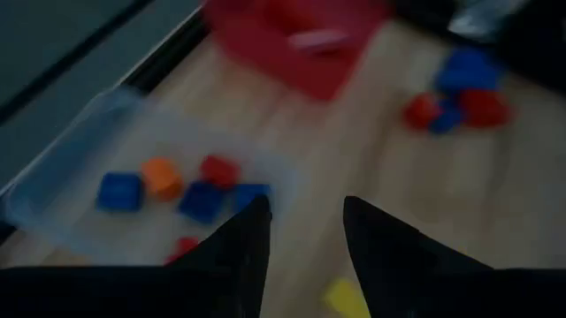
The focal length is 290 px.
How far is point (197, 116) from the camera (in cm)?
31.4
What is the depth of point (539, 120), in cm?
35.6
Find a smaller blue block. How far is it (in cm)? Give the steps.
Position in the image: (451, 118)
Endpoints: (435, 133), (459, 109)
Span in pixels = √((459 − 435)² + (133 − 109)²) = 34 px
Physical span ≈ 3.7 cm
Depth = focal length × physical span / span in pixels = 290 × 3.7 / 34 = 31.6 cm
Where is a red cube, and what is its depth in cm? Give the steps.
Position in the image: (218, 168)
Endpoints: (201, 163), (237, 179)
Span in pixels = √((237 − 201)² + (179 − 163)²) = 39 px
Physical span ≈ 3.5 cm
Depth = focal length × physical span / span in pixels = 290 × 3.5 / 39 = 26.0 cm
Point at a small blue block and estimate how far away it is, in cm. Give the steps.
Position in the image: (120, 191)
Endpoints: (119, 209), (121, 173)
Span in pixels = √((121 − 119)² + (209 − 173)²) = 36 px
Physical span ≈ 3.1 cm
Depth = focal length × physical span / span in pixels = 290 × 3.1 / 36 = 25.0 cm
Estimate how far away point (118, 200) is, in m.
0.249
